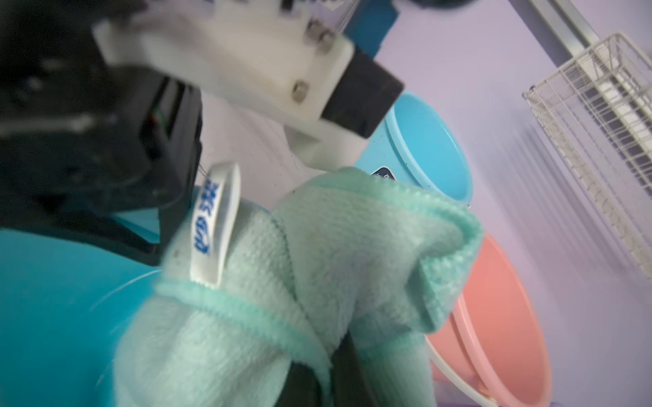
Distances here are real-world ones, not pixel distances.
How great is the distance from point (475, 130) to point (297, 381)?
1.798 ft

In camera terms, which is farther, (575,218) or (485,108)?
(485,108)

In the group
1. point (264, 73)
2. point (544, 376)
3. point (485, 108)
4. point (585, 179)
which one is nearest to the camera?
point (264, 73)

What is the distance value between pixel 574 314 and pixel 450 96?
0.430m

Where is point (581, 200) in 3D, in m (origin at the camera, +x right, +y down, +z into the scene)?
(0.417, 0.001, 0.366)

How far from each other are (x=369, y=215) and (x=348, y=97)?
40mm

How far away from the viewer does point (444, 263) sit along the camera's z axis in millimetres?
75

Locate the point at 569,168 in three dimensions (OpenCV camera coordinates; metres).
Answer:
(0.405, -0.048, 0.373)

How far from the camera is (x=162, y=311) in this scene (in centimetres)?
7.6

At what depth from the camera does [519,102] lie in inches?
16.29

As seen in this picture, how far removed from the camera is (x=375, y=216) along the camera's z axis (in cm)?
7.6

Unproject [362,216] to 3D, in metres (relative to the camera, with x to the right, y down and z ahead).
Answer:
(0.013, 0.005, 0.075)

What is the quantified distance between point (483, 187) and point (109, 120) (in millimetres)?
560

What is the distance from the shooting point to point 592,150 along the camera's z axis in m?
0.348

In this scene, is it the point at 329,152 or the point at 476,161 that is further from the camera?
the point at 476,161

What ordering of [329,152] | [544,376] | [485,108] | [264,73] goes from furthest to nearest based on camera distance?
[485,108] → [544,376] → [329,152] → [264,73]

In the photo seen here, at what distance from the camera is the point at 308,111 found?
7.8cm

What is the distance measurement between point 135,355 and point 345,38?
12.1 centimetres

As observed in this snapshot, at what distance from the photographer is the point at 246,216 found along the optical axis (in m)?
0.076

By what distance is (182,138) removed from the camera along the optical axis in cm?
7.7

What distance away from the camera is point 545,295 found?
1.334 ft

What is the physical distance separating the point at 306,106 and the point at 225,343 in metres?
0.075
